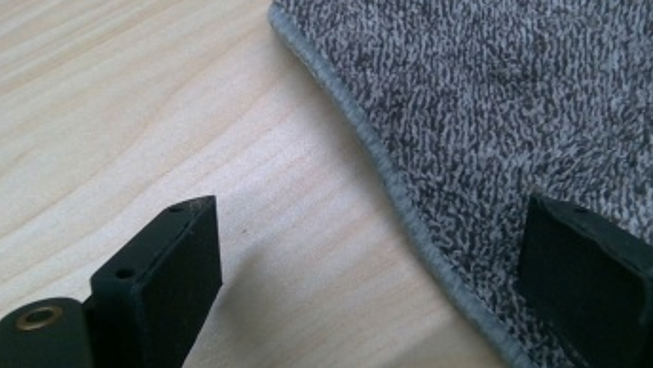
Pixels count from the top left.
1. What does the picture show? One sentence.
A mottled grey cloth with a stitched edge lies on a light wood surface, with the black jaws of a gripper in the foreground.
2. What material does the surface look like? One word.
Wood
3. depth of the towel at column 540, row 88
107 millimetres
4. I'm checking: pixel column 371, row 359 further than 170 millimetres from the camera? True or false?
false
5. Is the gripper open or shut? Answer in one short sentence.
The gripper is open.
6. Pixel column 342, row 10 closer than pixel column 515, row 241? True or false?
false
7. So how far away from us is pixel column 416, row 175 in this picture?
97 millimetres
